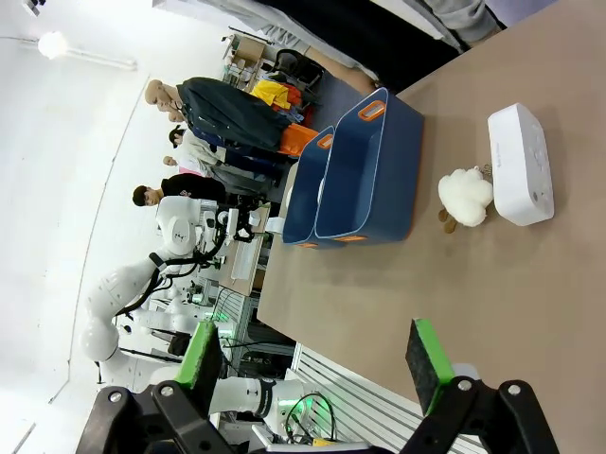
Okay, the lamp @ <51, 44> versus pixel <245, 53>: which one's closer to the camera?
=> The lamp @ <51, 44>, it seems.
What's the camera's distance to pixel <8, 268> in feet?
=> 10.9 ft or so.
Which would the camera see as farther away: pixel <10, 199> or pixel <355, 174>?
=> Pixel <10, 199> is the more distant one.
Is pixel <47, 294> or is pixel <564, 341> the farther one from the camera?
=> Pixel <47, 294> sits farther back.
